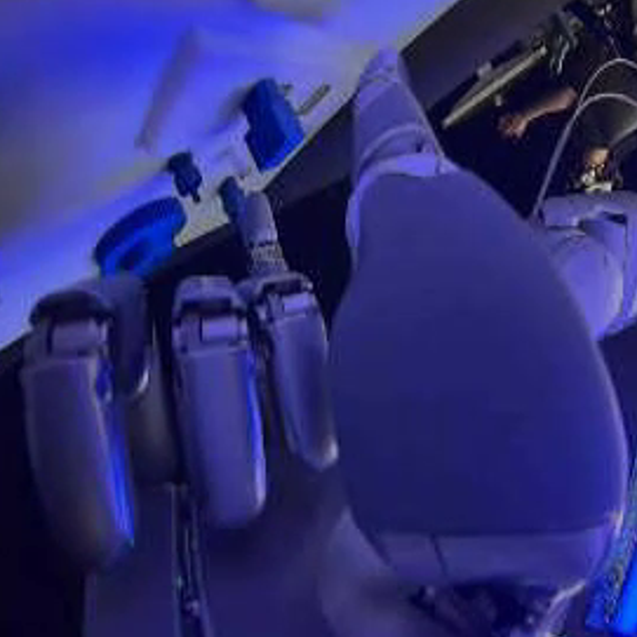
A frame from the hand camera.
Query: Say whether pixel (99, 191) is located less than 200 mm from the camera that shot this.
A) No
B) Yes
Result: B
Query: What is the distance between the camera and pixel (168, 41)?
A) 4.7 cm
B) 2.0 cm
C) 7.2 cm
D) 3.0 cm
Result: C
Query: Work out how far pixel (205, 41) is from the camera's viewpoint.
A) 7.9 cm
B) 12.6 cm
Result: A
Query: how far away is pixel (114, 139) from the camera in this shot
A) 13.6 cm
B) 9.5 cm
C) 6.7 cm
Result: B
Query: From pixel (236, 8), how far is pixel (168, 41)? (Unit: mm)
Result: 22 mm
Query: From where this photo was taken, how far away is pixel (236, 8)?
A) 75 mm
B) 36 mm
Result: A
